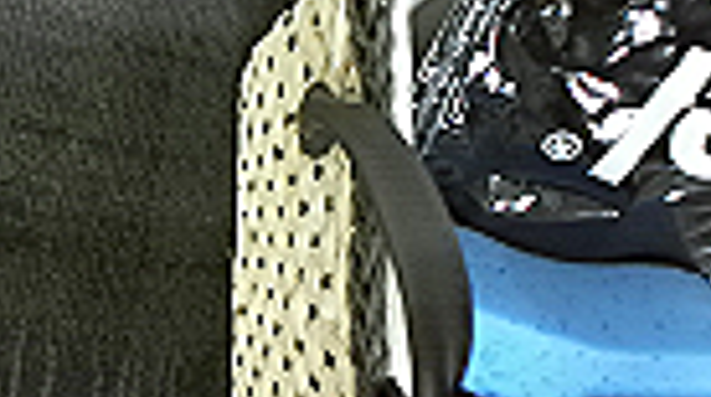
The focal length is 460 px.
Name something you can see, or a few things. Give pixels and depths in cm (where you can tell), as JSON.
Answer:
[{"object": "dark grey carpet floor", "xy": [54, 183], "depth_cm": 25.7}, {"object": "black loop handle", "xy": [399, 208]}, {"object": "basket", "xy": [285, 244]}]

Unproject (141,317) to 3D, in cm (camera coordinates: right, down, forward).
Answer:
(-13.4, 7.4, 27.9)

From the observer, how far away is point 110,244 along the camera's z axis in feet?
0.889

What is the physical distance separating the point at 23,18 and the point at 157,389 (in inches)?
9.26

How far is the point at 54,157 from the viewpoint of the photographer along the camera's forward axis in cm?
25.7

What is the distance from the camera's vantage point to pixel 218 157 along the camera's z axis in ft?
0.988

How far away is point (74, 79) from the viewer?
26.2 cm

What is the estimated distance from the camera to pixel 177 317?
0.948ft

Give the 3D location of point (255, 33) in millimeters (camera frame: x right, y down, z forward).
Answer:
(-69, -113, 313)

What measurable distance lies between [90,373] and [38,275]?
66 millimetres

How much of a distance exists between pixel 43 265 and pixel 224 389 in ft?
0.451

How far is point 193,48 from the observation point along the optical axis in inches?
11.55

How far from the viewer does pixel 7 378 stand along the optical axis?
24.6cm

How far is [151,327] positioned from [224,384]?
0.063 metres

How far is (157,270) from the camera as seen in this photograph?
0.928 ft
